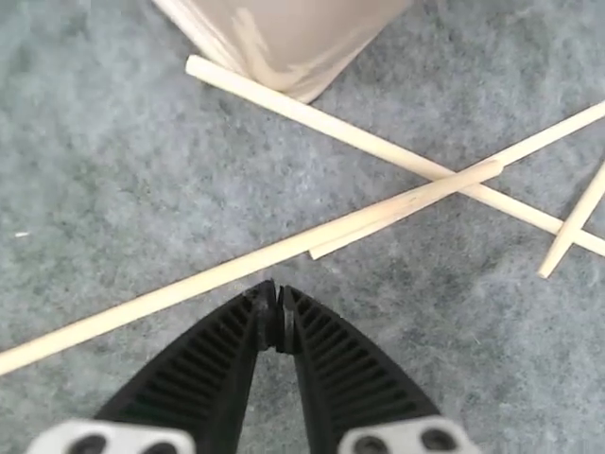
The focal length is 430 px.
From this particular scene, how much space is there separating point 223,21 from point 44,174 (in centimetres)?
6.9

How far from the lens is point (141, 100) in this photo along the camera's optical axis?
5.02 inches

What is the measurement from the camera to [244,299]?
118 mm

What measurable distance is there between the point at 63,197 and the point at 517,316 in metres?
0.164

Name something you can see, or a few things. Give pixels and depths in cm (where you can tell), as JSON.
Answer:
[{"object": "long chopstick", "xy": [189, 288], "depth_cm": 13.3}, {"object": "basket", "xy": [284, 38]}, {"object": "grey carpet", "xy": [104, 170], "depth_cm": 12.6}]

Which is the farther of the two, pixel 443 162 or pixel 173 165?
pixel 443 162

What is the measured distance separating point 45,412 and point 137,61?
0.107m

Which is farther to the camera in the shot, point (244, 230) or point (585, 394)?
point (585, 394)

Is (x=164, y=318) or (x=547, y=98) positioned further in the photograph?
(x=547, y=98)

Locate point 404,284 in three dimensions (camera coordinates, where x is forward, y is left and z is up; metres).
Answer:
(0.154, -0.033, -0.021)

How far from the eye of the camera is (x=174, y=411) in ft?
0.267

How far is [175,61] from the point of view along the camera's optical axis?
129 millimetres

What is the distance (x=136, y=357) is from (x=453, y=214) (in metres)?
0.119

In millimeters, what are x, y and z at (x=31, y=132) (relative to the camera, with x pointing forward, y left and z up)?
(120, 79, 27)

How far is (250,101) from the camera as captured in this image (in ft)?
0.447

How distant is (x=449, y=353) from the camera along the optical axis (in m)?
0.160

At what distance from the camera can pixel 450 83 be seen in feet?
0.511

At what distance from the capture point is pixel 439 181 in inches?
6.01
